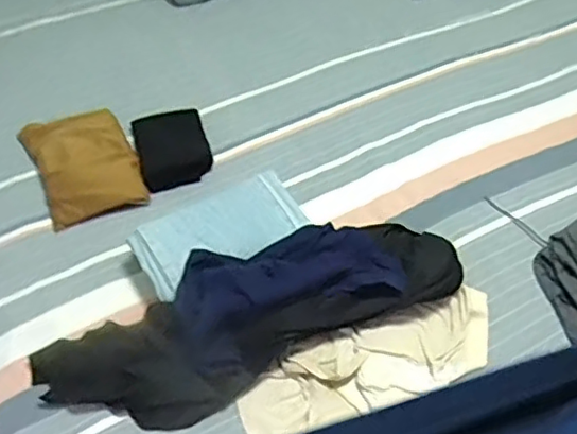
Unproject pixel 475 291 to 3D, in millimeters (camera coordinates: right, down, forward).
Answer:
(296, 118, 1012)

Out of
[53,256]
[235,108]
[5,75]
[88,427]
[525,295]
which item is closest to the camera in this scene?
[88,427]

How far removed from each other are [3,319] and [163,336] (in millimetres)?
313

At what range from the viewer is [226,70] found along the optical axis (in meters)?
1.765

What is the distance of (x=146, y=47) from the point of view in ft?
5.611

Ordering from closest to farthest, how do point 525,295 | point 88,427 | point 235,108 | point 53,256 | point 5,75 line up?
point 88,427, point 525,295, point 53,256, point 235,108, point 5,75

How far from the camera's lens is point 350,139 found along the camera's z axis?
1.380 meters

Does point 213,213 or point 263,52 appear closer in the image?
point 213,213

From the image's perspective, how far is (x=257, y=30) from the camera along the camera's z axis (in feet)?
5.843

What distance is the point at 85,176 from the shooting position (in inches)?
47.46

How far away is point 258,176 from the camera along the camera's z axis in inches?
44.41

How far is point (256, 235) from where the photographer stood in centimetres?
104.1

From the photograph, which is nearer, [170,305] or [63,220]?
[170,305]

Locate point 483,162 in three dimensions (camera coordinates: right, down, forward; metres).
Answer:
(0.383, -0.106, 1.252)

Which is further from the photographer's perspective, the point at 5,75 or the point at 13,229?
the point at 5,75

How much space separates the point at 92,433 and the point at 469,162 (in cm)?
80.2

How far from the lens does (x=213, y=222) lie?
1057 millimetres

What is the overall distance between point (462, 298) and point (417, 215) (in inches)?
6.77

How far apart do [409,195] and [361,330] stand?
322 mm

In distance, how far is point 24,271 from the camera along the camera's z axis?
3.697 ft

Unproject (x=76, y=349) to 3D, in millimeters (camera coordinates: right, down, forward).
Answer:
(-311, 195, 982)

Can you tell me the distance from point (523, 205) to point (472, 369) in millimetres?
344

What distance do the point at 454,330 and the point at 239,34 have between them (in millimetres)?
1104
